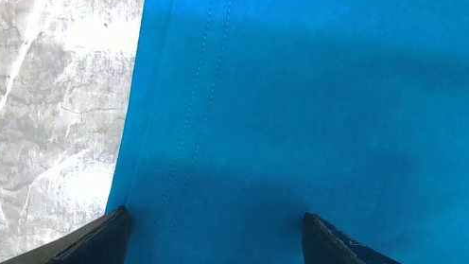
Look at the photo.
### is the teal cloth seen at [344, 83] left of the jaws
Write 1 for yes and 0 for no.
0

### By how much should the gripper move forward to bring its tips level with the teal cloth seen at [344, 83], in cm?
3.3 cm

